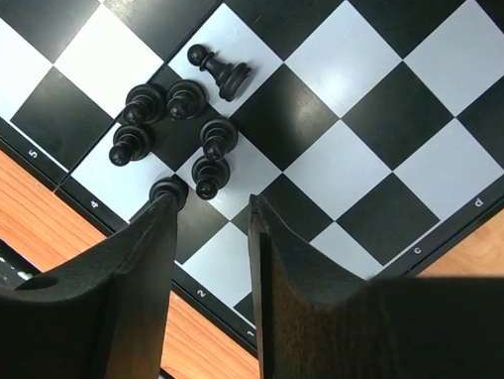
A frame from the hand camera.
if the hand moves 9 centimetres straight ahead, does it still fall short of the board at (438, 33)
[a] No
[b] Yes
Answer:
a
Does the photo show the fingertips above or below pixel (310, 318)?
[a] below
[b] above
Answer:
b
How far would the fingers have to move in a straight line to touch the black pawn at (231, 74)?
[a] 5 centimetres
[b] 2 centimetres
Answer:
a
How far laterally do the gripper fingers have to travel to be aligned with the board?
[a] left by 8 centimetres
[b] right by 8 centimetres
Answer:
b
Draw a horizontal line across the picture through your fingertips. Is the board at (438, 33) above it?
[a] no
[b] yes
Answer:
b
